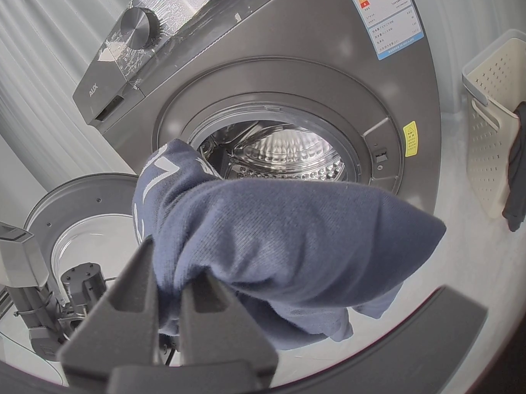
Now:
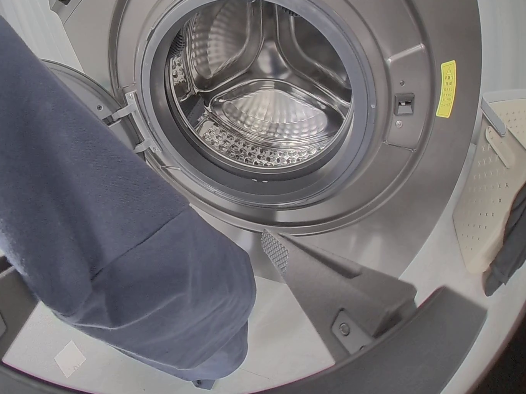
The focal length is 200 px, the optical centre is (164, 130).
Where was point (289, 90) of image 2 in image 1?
[296, 125]
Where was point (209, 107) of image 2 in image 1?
[232, 154]
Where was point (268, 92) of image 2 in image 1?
[279, 132]
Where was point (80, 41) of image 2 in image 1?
[122, 148]
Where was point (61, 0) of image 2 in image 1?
[97, 118]
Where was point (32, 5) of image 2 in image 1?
[37, 89]
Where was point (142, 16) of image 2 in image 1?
[177, 131]
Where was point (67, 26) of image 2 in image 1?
[106, 136]
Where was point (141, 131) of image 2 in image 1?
hidden
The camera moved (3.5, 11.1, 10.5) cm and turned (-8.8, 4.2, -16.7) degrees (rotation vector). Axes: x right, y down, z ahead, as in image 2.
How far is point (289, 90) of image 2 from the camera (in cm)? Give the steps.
Match in image 1: (296, 125)
Lens distortion: too large to triangulate
Depth ≈ 44.1 cm
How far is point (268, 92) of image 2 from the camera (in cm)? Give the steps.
Match in image 1: (279, 132)
Lens distortion: too large to triangulate
Depth ≈ 47.9 cm
